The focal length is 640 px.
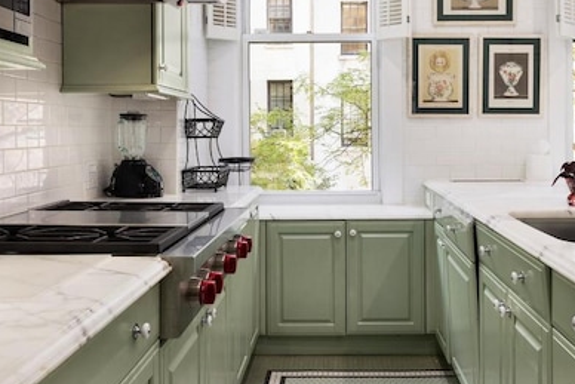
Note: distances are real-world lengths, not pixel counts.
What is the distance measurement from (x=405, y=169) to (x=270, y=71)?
1.09 metres

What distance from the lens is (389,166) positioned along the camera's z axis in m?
4.00

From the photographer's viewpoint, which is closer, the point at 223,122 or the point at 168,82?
the point at 168,82

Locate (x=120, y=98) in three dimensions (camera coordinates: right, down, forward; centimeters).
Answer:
(-85, -48, 325)

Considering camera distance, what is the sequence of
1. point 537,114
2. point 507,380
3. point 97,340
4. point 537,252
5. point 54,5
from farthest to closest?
point 537,114 > point 54,5 > point 507,380 > point 537,252 > point 97,340

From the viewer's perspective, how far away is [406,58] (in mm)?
3929

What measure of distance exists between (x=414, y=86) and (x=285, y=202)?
1107mm

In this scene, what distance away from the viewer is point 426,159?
4.00 meters

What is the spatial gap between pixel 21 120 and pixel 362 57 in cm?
240

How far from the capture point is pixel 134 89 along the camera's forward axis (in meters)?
2.65

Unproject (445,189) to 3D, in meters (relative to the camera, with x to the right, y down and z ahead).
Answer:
(0.85, -0.02, 3.40)

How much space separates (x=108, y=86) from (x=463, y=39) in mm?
2297

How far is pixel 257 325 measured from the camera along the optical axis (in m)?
3.57

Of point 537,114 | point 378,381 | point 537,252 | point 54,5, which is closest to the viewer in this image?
point 537,252

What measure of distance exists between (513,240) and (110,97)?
6.95ft

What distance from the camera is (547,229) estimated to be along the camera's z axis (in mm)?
2456

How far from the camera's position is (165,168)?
131 inches

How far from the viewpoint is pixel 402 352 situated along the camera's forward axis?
3663 mm

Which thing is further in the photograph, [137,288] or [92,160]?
[92,160]

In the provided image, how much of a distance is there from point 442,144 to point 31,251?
286 cm

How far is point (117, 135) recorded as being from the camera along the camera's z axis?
319 centimetres

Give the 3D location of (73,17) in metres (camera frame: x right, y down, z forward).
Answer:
(-0.90, -0.74, 2.68)

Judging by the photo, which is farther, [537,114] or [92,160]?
[537,114]
